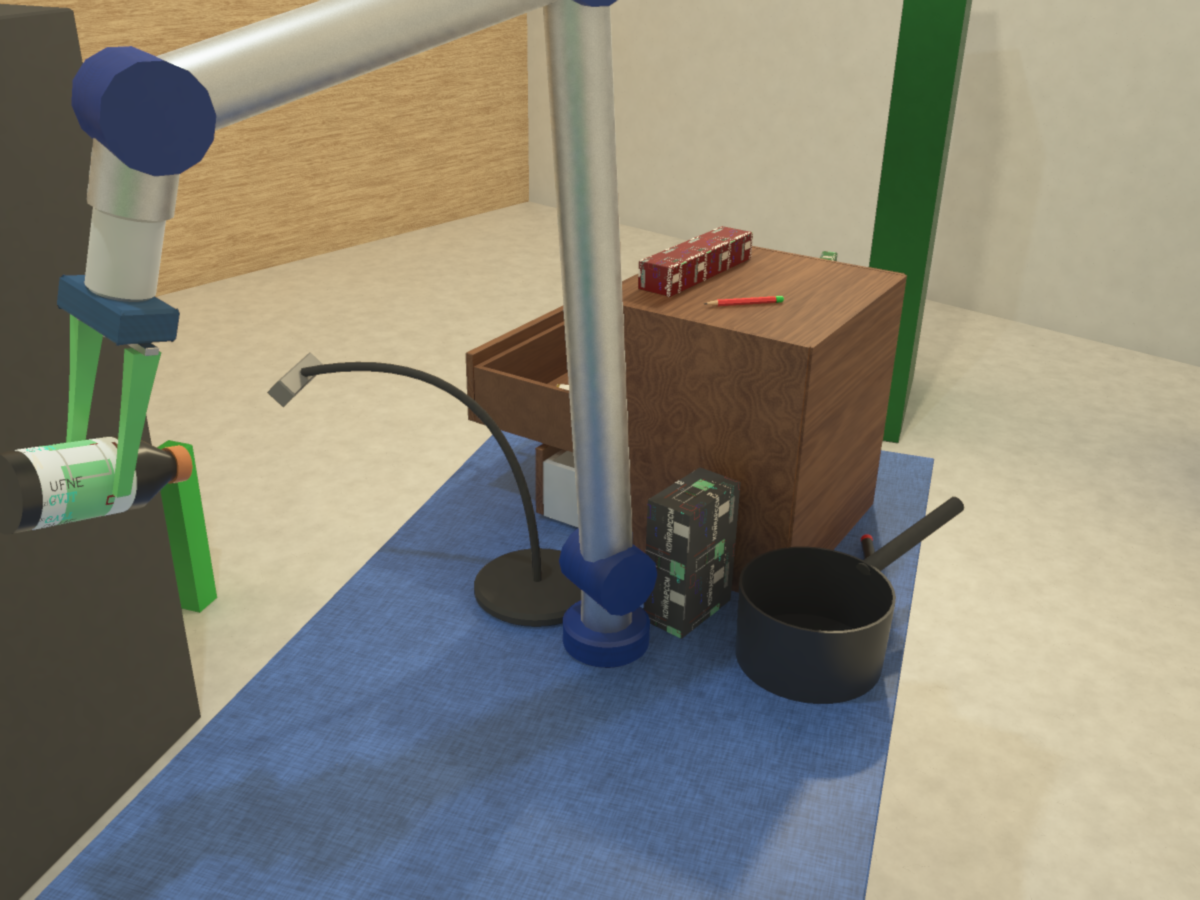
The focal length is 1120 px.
- Estimate depth: the pencil at pixel (747, 301). No need to be exact.
- It's about 4 ft away.
- please estimate depth for the pot at pixel (822, 605)
No need to be exact.
- That's 4 ft.
- Estimate the camera's range to the box at pixel (694, 261). No need to be exact.
- Approximately 5 ft.
- What is the distance between the camera and the bottle at pixel (79, 482)? No need to be exact.
- The camera is 3 ft from the bottle at pixel (79, 482).
- please estimate depth for pixel (902, 713)
No need to be exact.
- Roughly 8 ft.
- Can you tell if pixel (200, 77) is closer to the camera than pixel (868, 159)? Return a boolean.
- true
